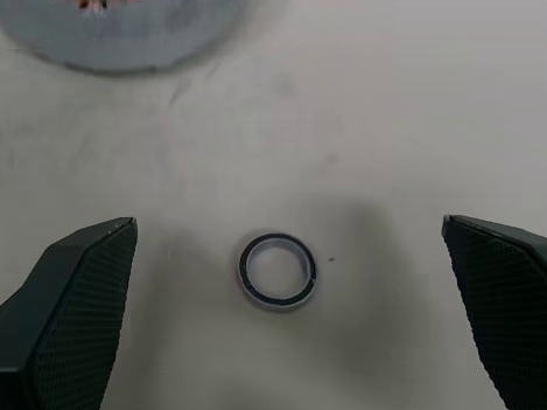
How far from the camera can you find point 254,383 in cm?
10.1

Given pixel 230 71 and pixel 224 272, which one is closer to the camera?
pixel 224 272

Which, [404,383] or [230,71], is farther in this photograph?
[230,71]

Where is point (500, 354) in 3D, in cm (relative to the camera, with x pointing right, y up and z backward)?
(3.9, -2.6, -8.4)

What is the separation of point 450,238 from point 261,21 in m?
0.11

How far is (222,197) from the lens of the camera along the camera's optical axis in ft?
0.41

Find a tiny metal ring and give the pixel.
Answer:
(279, 270)

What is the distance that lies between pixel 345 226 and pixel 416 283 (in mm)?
22

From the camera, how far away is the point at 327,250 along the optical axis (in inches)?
4.74

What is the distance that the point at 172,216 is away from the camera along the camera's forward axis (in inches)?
4.72

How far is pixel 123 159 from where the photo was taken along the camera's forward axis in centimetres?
12.8

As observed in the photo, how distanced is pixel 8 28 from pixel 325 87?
0.344 feet

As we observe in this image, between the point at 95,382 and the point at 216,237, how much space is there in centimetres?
5.1

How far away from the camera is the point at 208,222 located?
120mm

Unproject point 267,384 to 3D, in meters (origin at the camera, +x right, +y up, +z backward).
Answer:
(-0.001, -0.039, -0.101)

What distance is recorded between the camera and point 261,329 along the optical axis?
0.11 m

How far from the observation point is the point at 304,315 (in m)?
0.11
